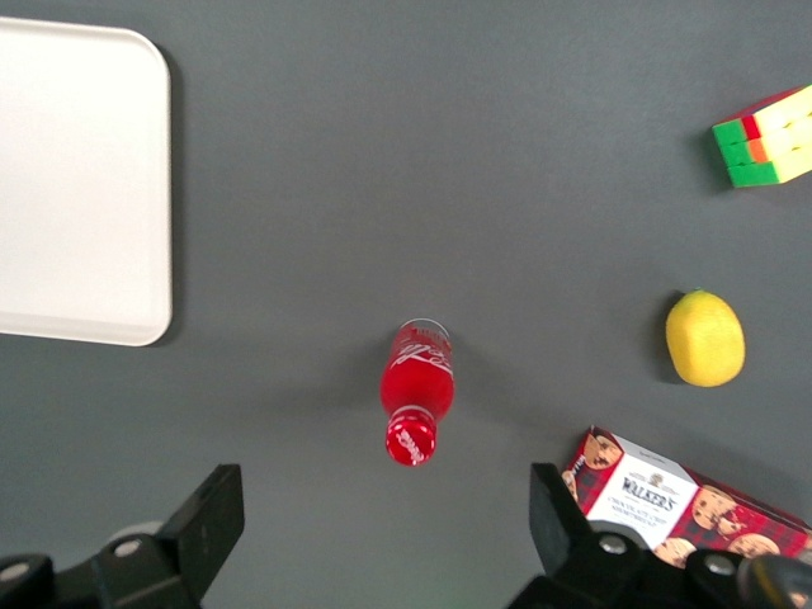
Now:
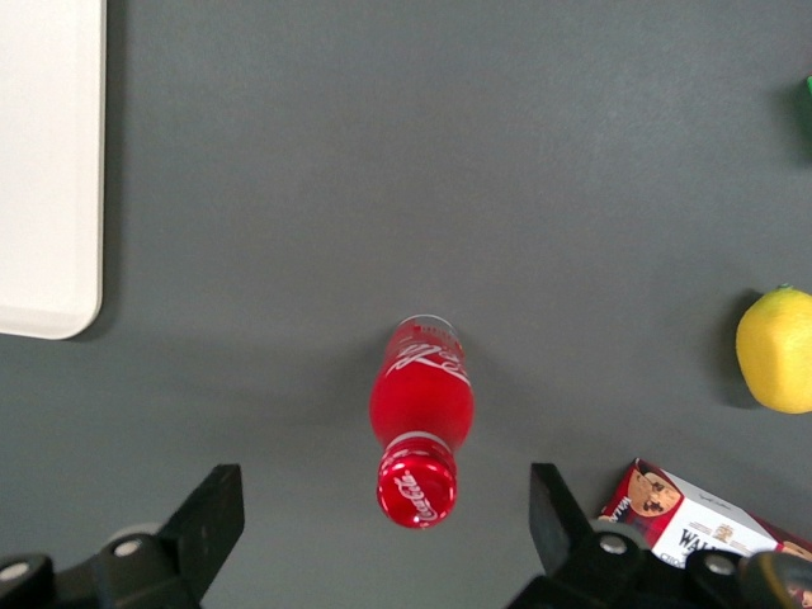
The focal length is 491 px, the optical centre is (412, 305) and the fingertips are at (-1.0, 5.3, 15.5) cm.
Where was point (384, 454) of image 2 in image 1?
[389, 420]
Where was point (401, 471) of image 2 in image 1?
[400, 429]
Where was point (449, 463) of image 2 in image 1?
[432, 426]
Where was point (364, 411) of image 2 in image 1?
[374, 393]
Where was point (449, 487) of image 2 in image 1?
[431, 440]
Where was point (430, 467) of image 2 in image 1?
[421, 428]
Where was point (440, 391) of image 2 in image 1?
[429, 378]
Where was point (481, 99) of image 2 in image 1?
[463, 146]
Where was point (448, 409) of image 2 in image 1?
[434, 390]
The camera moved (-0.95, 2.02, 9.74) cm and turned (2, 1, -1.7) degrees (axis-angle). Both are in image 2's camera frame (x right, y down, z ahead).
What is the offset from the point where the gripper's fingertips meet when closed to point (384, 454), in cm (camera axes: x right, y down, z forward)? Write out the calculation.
Same point in image 1: (389, 420)
Lens distortion: small, but the parallax is too slight for a reliable depth
Estimated depth ≈ 18.6 cm
Right of the camera = (x - centre x) * depth / focal length = (384 - 412) * 18.6 / 491 = -1.1 cm
Down from the camera = (y - centre y) * depth / focal length = (454 - 305) * 18.6 / 491 = 5.6 cm
From the fingertips = (right, down, depth) - fingertips = (-1.1, 5.6, 18.6) - (-1.0, 5.3, 15.5) = (-0.1, 0.3, 3.1) cm
Between the fingers? no
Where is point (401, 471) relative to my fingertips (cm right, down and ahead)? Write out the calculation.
Same point in image 1: (400, 429)
Lens distortion: small
Without the rotation = (400, 429) rotated by (-2, -1, 1.7) degrees = (387, 447)
Disparity in y = 447 - 471 = -24 px
Pixels from centre = 447 - 305 = 142 px
Depth = (focal length * move down - pixels from centre * move ahead) / disparity = (491 * 2.02 - 142 * 9.74) / (-24) = (991.82 - 1383.08) / (-24) = -391.26 / (-24) = 16.3 cm
Right of the camera = (x - centre x) * depth / focal length = (401 - 412) * 16.3 / 491 = -0.4 cm
Down from the camera = (y - centre y) * depth / focal length = (471 - 305) * 16.3 / 491 = 5.5 cm
From the fingertips = (right, down, depth) - fingertips = (-0.4, 5.5, 16.3) - (-1.0, 5.3, 15.5) = (0.6, 0.2, 0.8) cm
Between the fingers? maybe
